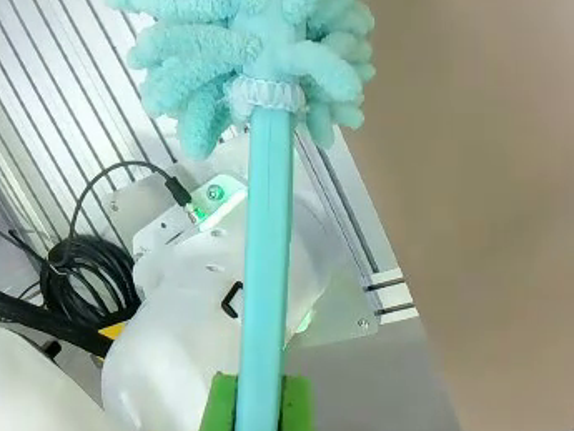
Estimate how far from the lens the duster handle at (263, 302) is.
13.2 centimetres.
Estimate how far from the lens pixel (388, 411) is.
171.7 centimetres.
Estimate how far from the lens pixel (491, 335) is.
41.8 centimetres.
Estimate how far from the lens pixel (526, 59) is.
33.2 centimetres.
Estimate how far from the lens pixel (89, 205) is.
66.0 centimetres.
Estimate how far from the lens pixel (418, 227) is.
40.1 centimetres.
